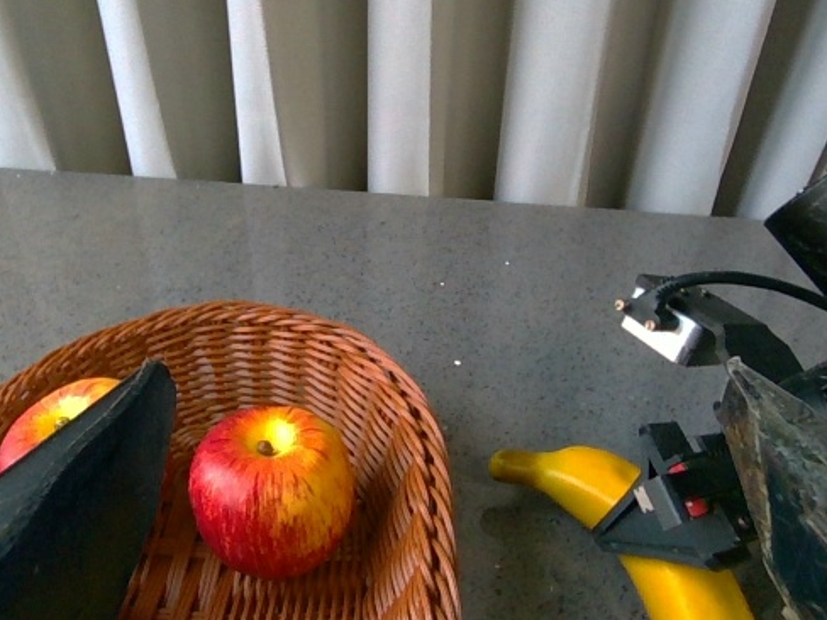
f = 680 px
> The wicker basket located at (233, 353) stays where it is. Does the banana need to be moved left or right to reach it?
left
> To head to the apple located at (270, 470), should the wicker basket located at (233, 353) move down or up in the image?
down
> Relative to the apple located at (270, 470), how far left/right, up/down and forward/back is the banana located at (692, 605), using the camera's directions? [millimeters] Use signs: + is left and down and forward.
(-176, 54, -9)
